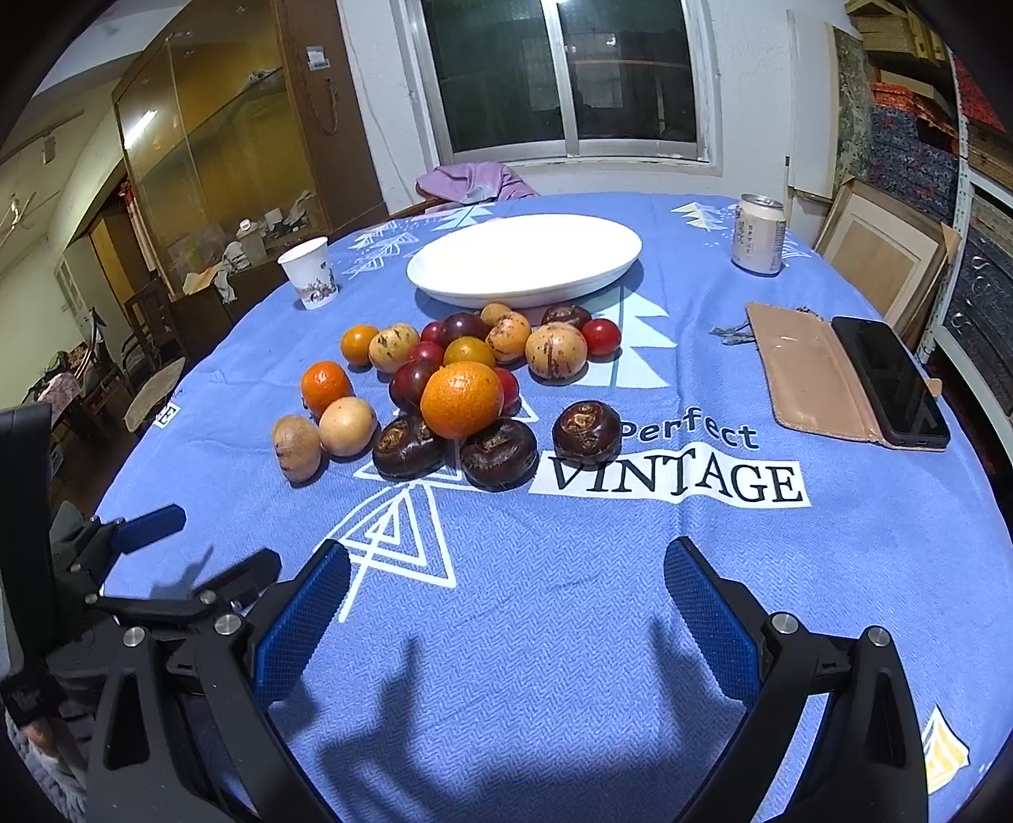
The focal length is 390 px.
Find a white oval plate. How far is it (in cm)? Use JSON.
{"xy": [525, 261], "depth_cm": 42.9}
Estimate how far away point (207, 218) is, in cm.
122.8
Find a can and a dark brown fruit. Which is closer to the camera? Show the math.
Can: pixel (761, 224), depth ≈ 32.2 cm
Dark brown fruit: pixel (589, 430), depth ≈ 21.4 cm
Compare the depths: 21.4 < 32.2
Closer: dark brown fruit
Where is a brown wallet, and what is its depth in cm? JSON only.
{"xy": [817, 392], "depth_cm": 22.0}
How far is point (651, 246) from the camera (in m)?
0.439
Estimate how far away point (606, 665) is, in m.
0.140
